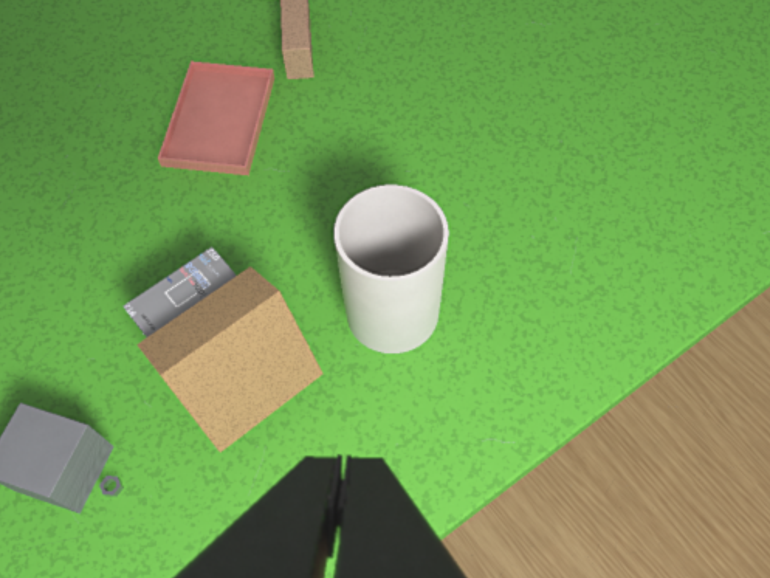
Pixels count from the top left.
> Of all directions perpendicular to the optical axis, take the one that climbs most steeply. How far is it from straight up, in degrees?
61 degrees
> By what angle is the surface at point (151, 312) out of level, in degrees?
0 degrees
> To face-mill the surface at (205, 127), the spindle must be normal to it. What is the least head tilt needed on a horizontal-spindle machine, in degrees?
90 degrees
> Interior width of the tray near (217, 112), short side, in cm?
7.3 centimeters
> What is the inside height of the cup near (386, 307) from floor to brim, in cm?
10.5 centimeters
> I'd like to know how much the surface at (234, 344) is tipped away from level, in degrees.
66 degrees
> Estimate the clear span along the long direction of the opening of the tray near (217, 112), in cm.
11.0 centimeters
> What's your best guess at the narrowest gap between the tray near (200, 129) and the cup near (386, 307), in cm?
14.4 centimeters
